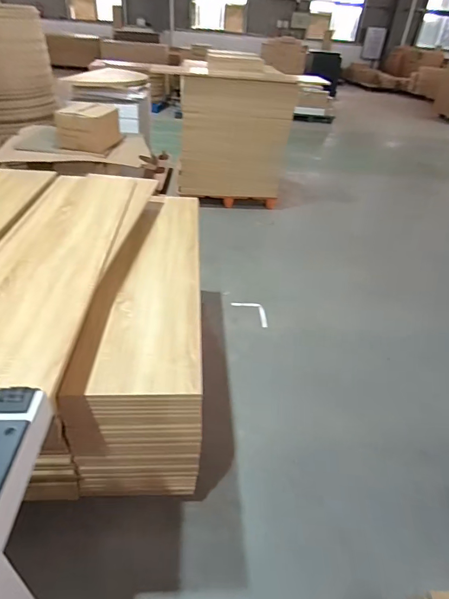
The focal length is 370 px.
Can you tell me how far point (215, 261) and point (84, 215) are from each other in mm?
1141

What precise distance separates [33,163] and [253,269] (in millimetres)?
1616

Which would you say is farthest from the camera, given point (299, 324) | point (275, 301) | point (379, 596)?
point (275, 301)

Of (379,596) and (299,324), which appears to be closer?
(379,596)

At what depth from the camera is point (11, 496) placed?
0.489 meters

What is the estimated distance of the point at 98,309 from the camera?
1220 mm

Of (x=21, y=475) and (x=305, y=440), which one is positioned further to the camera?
(x=305, y=440)

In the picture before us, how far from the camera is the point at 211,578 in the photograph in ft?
3.722

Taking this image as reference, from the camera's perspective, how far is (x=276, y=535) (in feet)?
4.196

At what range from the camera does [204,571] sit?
1146 millimetres

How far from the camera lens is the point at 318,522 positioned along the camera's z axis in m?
1.244

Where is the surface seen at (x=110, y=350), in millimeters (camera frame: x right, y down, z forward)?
(-329, 146, 1081)

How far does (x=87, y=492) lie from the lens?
1171mm

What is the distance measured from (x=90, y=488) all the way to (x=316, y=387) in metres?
0.885

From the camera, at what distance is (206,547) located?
1.181 metres

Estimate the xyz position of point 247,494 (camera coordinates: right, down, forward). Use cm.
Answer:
(8.2, 70.8, 136.5)

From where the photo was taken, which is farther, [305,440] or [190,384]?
[305,440]

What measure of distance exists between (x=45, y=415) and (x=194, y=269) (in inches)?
36.51

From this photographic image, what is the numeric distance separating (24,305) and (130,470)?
57.4 centimetres

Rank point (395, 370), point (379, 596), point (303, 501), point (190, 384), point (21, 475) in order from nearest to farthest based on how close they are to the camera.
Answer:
point (21, 475)
point (190, 384)
point (379, 596)
point (303, 501)
point (395, 370)

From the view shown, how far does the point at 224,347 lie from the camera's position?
193.7 cm

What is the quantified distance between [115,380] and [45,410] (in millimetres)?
405

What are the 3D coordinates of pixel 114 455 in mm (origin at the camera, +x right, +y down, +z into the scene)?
(-315, 446, 1071)
